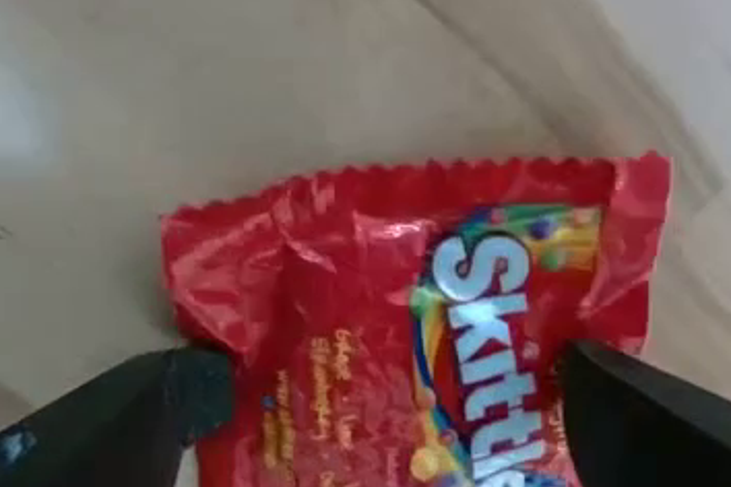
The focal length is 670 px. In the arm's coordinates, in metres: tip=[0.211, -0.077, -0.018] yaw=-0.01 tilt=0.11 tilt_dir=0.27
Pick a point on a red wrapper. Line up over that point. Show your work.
Red wrapper: at (393, 287)
Spot straight below the gripper: (389, 374)
Error right in the image ≈ -0.002 m
Error up in the image ≈ 0.019 m
Image right, in the arm's axes = (cos(yaw), sin(yaw)) = (cos(-0.01), sin(-0.01)) = (1.000, -0.010)
Image up, in the arm's axes = (-sin(yaw), cos(yaw)) = (0.010, 1.000)
Move = error right × image right + error up × image up = -0.002 × (1.000, -0.010) + 0.019 × (0.010, 1.000) = (-0.002, 0.019) m
Target = tip + move = (0.211, -0.077) + (-0.002, 0.019) = (0.209, -0.058) m
Length of the move = √((-0.002)² + 0.019²) = 0.019 m
Already lined up (within 0.02 m)? 0.019 < 0.02, so yes
